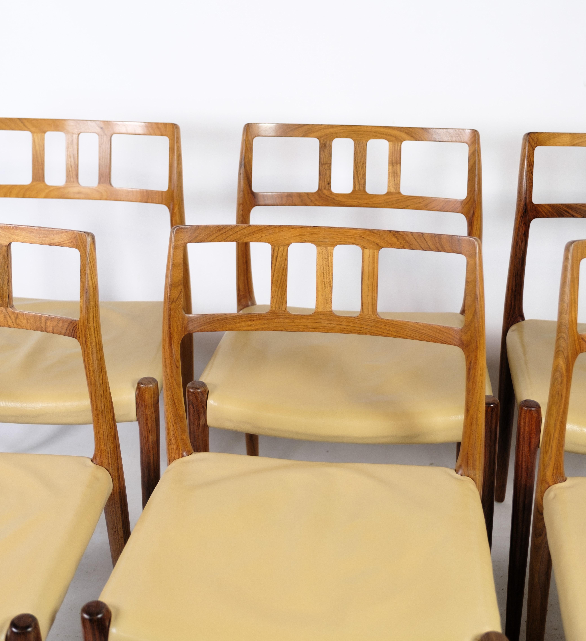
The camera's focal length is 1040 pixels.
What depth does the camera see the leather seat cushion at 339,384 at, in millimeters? 1739 mm
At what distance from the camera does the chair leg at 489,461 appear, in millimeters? 1730 mm
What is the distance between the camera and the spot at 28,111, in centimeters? 231 cm
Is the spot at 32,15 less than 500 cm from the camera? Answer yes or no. yes
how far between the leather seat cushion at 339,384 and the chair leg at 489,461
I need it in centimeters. 28 cm
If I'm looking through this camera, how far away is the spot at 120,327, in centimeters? 198 cm
